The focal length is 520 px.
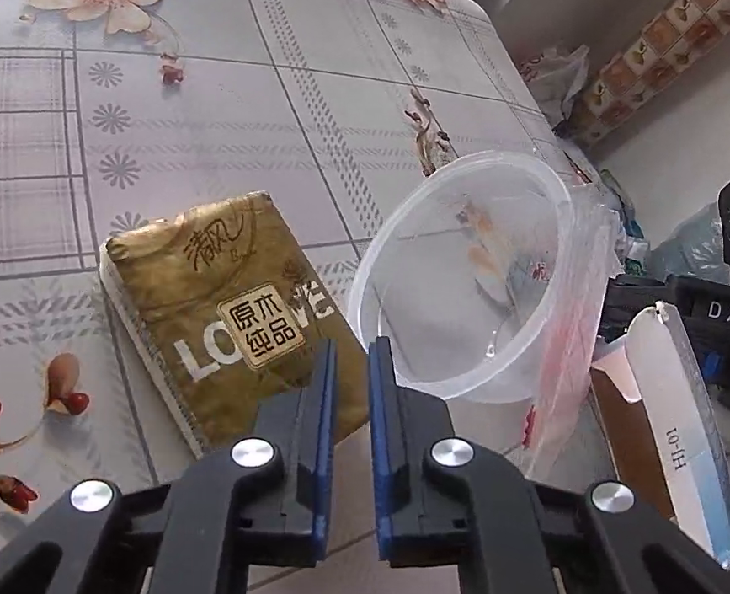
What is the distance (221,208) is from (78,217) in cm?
5.2

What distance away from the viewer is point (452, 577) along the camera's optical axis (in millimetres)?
156

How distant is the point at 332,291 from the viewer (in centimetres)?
18.7

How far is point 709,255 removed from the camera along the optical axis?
1239mm

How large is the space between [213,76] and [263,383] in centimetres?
14.8

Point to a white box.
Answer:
(688,434)

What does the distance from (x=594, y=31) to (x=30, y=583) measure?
1.809 meters

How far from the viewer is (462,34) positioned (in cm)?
37.0

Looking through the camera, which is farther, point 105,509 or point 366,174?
point 366,174

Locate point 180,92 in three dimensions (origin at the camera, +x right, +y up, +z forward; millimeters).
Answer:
(-76, 82, 190)

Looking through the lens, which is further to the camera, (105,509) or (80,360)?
(80,360)

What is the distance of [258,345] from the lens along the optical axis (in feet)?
0.413

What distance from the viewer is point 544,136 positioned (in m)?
0.363

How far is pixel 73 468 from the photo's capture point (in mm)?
114

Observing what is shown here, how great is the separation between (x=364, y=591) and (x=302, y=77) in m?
0.223

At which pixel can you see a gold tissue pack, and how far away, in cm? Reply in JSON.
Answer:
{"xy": [225, 316], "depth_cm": 12.5}

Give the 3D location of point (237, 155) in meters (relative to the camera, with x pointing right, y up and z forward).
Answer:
(-0.050, 0.054, 0.191)

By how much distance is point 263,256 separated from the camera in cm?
13.6

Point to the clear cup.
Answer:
(469, 274)

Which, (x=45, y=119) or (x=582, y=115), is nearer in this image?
(x=45, y=119)
